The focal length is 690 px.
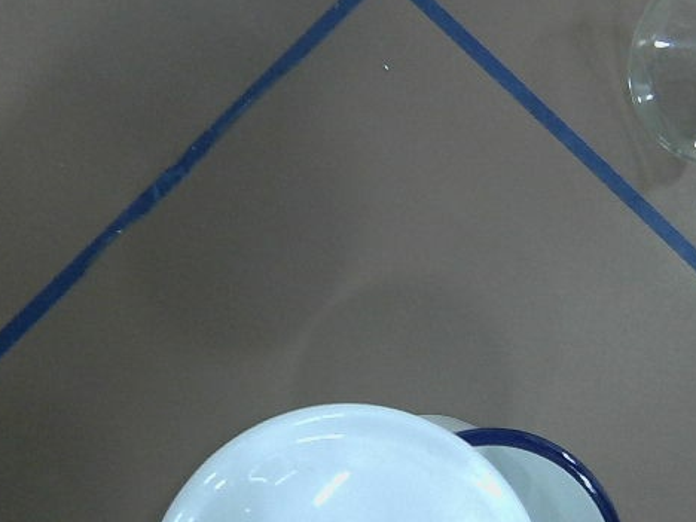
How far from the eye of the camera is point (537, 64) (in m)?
0.395

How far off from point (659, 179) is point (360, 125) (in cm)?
17.1

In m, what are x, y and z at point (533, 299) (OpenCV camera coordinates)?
(0.100, 0.021, 0.380)

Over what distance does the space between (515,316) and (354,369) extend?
0.092 m

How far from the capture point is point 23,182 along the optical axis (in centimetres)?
34.6

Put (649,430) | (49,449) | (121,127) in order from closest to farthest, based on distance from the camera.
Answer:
(49,449) < (121,127) < (649,430)

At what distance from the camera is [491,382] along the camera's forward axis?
14.63 inches

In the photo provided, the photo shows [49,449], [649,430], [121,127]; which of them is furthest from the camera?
[649,430]

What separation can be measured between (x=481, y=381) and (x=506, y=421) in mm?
25

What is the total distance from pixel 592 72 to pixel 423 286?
157 mm

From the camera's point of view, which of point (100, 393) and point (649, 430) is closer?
point (100, 393)

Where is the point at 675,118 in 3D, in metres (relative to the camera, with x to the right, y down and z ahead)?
(0.185, -0.081, 0.402)

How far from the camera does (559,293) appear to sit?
0.382 metres

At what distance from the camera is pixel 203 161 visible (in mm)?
361

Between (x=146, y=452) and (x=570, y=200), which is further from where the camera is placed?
(x=570, y=200)

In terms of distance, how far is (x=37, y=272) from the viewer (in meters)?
0.342

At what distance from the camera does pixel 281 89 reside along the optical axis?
372mm

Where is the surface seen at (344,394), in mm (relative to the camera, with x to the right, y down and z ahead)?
(-2, 70, 359)

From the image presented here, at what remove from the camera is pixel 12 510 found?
0.328m

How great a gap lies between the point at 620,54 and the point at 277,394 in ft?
0.890

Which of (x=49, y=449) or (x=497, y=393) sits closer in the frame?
(x=49, y=449)

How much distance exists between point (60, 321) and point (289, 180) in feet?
0.452

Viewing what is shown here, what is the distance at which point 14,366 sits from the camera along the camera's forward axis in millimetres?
336
